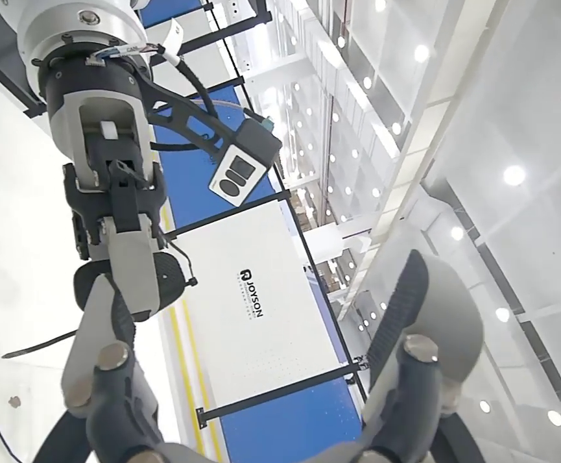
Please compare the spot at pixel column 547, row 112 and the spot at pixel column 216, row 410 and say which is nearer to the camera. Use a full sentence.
The nearer to the camera, of the spot at pixel column 547, row 112 and the spot at pixel column 216, row 410, is the spot at pixel column 216, row 410.
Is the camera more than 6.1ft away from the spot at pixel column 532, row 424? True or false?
True.
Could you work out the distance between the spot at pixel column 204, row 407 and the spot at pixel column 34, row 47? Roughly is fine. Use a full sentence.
The real-world distance between the spot at pixel column 204, row 407 and the spot at pixel column 34, row 47 is approximately 5ft.
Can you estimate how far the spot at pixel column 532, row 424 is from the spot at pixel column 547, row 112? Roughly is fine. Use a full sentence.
Measured in 3D, the distance from the spot at pixel column 547, row 112 to the spot at pixel column 532, row 424 is 10ft.
